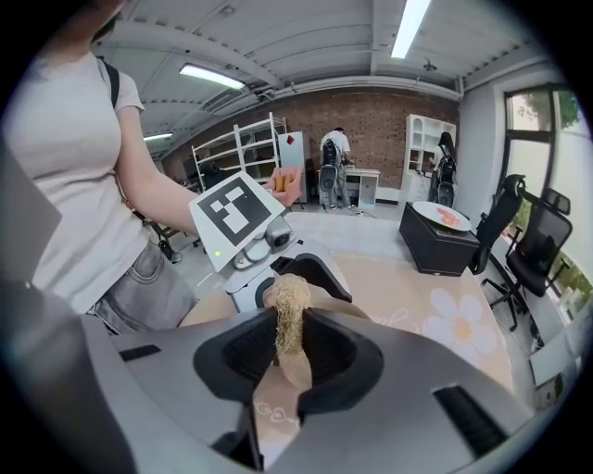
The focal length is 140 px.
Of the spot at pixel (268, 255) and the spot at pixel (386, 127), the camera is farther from the spot at pixel (386, 127).
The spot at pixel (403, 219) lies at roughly 14.1 inches from the camera.
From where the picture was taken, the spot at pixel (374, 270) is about 10.6 inches away.
